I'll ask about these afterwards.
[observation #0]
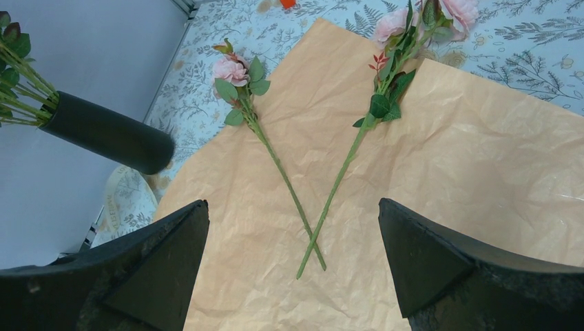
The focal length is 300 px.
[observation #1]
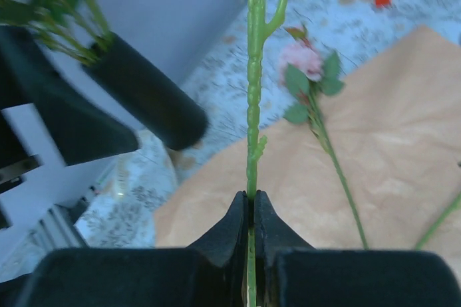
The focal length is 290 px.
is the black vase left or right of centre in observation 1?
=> left
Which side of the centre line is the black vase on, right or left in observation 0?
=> left
